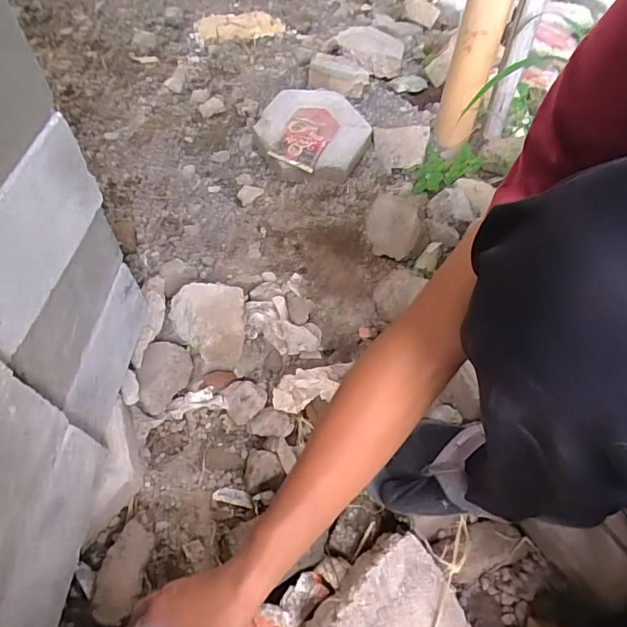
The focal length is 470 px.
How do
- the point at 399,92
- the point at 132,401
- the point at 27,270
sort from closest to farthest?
the point at 27,270 < the point at 132,401 < the point at 399,92

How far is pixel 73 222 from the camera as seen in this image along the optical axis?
1.394ft

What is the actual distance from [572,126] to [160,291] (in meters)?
0.57

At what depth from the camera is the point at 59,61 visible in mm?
1055

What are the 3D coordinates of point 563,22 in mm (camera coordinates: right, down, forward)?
(771, -896, 1440)

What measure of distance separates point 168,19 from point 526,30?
33.76 inches

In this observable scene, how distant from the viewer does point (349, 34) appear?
1190 millimetres

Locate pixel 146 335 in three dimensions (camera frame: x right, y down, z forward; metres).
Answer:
(-0.223, 0.029, 0.626)

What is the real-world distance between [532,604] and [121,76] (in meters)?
1.20

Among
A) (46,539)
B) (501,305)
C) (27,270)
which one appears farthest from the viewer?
(46,539)

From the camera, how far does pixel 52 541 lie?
1.404 ft

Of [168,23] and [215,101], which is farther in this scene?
[168,23]

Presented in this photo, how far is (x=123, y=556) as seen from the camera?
48.5cm

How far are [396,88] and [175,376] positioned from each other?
0.90 m

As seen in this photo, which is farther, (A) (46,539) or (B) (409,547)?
(B) (409,547)

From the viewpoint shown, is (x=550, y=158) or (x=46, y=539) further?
(x=46, y=539)

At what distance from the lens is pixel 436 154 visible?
3.344 ft

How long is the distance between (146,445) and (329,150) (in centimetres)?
57.7

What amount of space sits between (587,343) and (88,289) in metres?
0.46

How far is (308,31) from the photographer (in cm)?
133.4

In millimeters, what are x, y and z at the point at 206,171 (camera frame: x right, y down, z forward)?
(-200, -266, 876)

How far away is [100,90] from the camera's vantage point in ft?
3.30

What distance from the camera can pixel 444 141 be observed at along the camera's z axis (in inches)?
39.80
